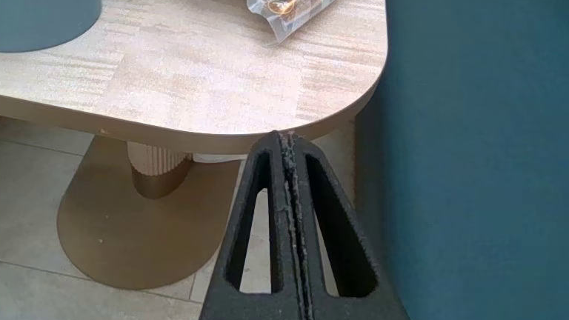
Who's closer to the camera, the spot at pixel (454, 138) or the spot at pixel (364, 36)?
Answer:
spot at pixel (364, 36)
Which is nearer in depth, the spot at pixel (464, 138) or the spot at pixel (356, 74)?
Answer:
spot at pixel (356, 74)
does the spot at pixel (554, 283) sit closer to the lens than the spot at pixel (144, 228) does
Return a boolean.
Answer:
true
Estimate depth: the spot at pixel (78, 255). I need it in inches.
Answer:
38.7
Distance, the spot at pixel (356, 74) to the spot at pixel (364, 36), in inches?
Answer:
1.9
